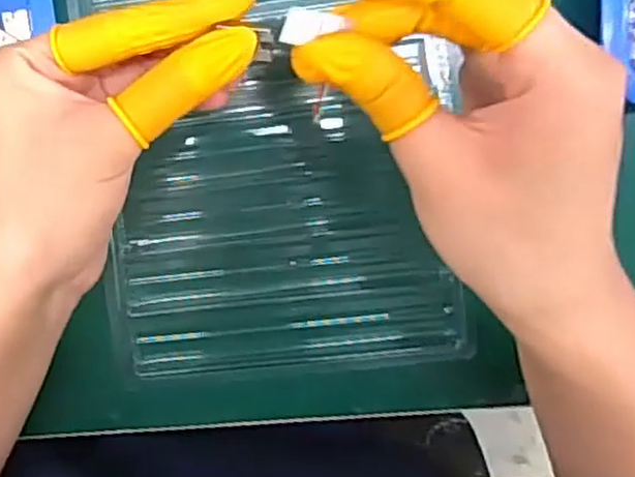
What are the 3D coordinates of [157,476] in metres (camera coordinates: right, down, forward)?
(-0.067, 0.097, 0.292)

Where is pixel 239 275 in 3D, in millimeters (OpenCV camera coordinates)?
(-39, 17, 340)

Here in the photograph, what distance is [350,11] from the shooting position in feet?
0.716

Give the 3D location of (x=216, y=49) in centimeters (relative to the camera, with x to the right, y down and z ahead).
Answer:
(-3.2, -5.9, 21.4)

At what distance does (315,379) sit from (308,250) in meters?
0.060

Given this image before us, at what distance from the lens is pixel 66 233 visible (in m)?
0.214

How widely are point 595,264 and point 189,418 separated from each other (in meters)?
0.191

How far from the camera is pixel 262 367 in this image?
344 mm

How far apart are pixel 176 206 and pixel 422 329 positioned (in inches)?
4.99

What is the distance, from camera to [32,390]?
0.269m

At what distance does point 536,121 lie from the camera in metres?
0.210

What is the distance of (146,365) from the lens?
32.9 centimetres

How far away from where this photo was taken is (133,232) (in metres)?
0.321

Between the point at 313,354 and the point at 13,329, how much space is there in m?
0.160

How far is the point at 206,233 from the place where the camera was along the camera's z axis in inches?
13.08

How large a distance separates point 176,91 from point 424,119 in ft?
0.248

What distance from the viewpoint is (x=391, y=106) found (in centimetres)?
21.9

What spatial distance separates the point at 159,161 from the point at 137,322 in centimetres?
7.6
